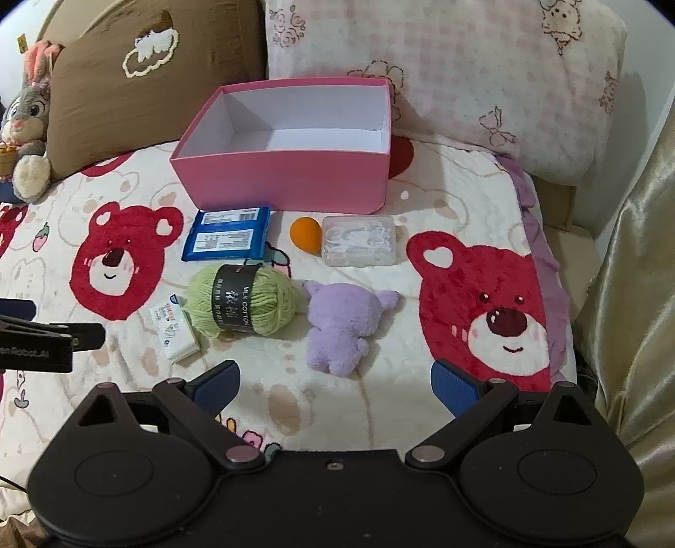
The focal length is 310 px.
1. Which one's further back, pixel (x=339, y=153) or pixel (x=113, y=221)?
pixel (x=113, y=221)
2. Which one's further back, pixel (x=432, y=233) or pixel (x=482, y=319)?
pixel (x=432, y=233)
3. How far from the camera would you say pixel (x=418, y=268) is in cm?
38.2 cm
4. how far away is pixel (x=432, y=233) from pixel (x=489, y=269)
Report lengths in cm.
9.1 cm
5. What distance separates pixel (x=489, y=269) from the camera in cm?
37.1 cm
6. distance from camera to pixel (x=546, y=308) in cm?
33.8 cm
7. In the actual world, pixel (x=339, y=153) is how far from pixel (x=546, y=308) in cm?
32.2 cm
